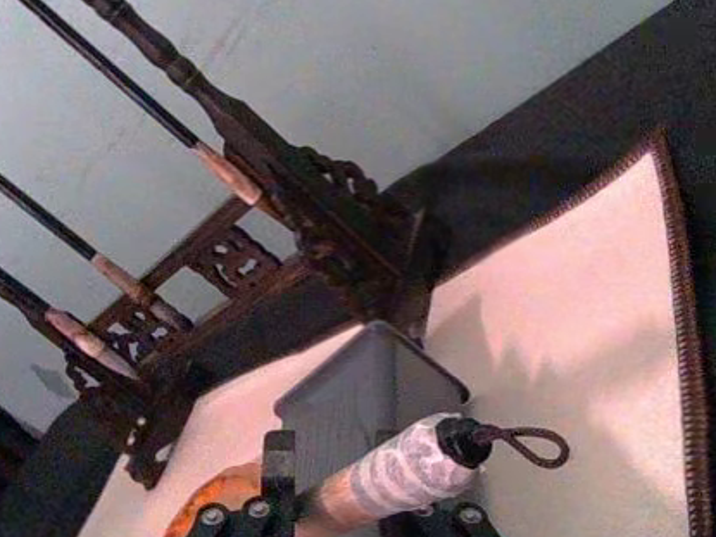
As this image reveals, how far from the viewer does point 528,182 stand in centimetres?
33.9

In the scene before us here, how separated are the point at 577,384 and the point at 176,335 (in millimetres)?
273

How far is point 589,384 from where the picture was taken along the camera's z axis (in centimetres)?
22.3

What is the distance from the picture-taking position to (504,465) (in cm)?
22.9

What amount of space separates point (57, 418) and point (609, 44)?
88.7cm

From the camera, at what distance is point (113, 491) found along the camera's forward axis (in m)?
0.540

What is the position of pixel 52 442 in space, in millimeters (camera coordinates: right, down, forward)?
(-403, 231, 876)

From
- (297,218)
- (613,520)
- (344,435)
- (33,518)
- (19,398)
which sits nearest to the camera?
(613,520)

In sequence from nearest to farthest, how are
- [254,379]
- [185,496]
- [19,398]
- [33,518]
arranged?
[185,496] → [254,379] → [33,518] → [19,398]

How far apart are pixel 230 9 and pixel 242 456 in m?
0.284

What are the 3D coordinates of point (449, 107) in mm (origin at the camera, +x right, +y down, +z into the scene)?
(59, -105, 444)

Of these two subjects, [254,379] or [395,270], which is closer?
[395,270]

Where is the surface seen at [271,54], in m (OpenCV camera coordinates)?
(-0.059, -0.145, 0.452)

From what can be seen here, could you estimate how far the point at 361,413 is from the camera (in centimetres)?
22.7

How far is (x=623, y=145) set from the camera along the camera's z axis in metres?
0.294

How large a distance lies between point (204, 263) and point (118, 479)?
0.267 m

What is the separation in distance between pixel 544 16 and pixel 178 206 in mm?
344

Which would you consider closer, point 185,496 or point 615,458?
point 615,458

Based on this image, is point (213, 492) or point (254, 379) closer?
point (213, 492)

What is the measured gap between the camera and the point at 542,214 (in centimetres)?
30.6

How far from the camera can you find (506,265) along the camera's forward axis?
304mm

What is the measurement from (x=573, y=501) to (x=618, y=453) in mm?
19

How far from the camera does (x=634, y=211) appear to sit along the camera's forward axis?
25.1 cm
